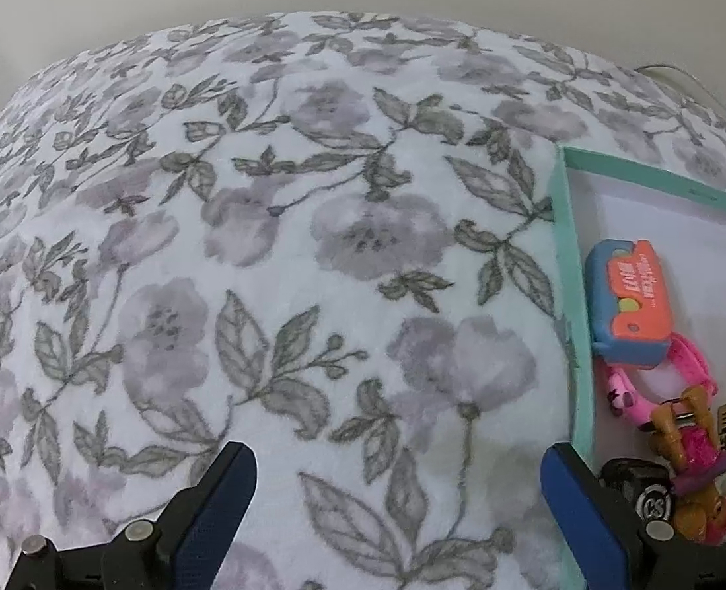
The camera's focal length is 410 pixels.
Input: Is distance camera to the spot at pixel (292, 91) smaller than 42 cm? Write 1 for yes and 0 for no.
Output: 1
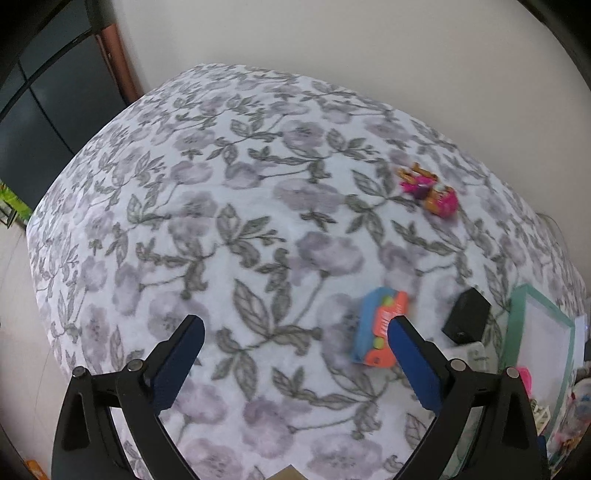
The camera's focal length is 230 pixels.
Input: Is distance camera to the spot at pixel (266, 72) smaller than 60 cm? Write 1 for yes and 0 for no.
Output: 1
